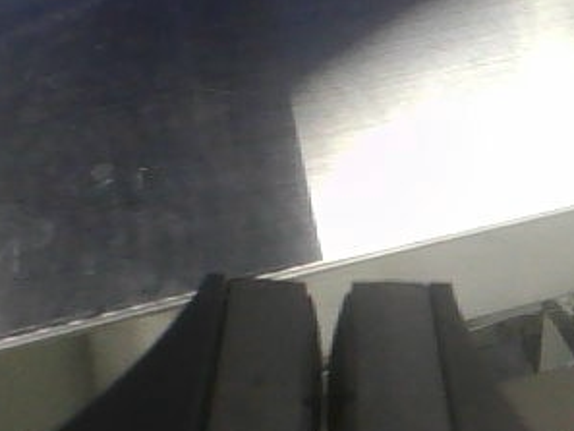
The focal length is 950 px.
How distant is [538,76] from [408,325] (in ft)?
0.568

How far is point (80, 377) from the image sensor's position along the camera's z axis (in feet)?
0.826

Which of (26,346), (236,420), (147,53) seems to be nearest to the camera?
(236,420)

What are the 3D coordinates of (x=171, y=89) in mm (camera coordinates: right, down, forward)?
(-40, -43, 329)

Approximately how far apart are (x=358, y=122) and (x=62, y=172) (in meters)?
0.094

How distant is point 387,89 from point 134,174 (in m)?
0.084

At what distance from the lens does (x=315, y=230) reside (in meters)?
0.269

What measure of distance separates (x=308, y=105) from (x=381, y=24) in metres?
0.042

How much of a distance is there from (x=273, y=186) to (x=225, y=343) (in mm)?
189

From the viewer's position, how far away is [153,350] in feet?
0.319

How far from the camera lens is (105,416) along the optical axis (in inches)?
3.35

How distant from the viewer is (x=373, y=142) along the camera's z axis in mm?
293

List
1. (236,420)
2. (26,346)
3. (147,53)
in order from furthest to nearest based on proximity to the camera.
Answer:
1. (147,53)
2. (26,346)
3. (236,420)

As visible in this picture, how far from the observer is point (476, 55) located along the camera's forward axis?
10.91 inches

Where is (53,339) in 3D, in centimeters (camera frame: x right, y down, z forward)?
(-5.9, 3.1, 24.6)

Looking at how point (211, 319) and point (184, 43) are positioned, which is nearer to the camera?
point (211, 319)

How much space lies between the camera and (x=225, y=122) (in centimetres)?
31.0

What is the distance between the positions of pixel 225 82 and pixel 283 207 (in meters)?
0.067

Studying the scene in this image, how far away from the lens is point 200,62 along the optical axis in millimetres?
338

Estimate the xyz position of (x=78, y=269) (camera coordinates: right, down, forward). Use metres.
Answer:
(-0.057, 0.014, 0.264)

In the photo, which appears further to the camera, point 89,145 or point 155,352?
point 89,145

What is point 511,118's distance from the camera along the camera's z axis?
0.264 metres

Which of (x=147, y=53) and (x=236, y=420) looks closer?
(x=236, y=420)
